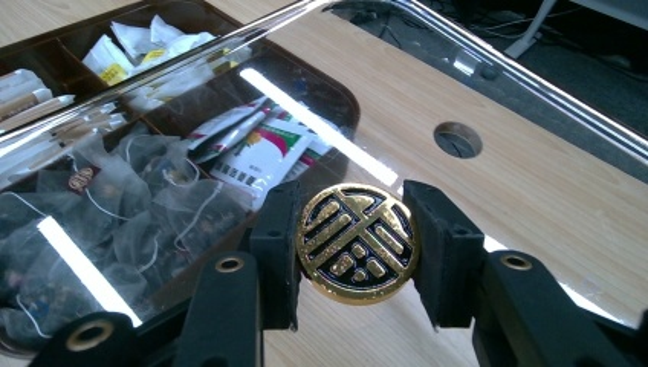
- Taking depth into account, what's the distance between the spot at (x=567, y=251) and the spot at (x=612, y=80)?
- 180.1 cm
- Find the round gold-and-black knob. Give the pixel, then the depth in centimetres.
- (x=356, y=243), 8.4 cm
